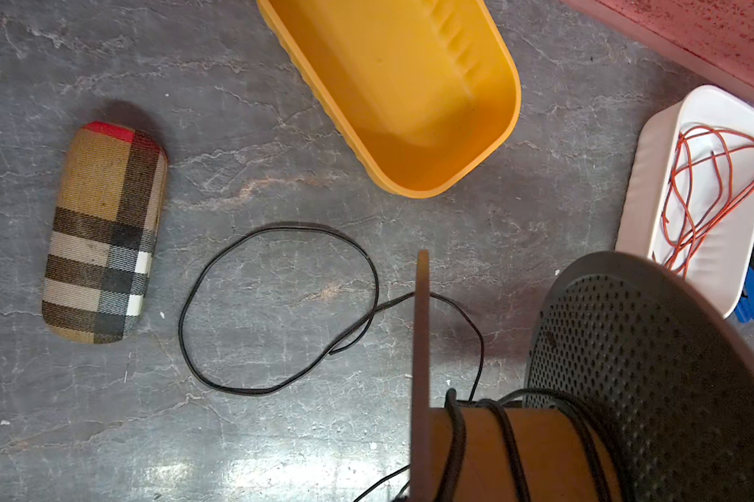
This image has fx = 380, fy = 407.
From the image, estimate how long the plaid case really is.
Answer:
It's about 15.6cm long.
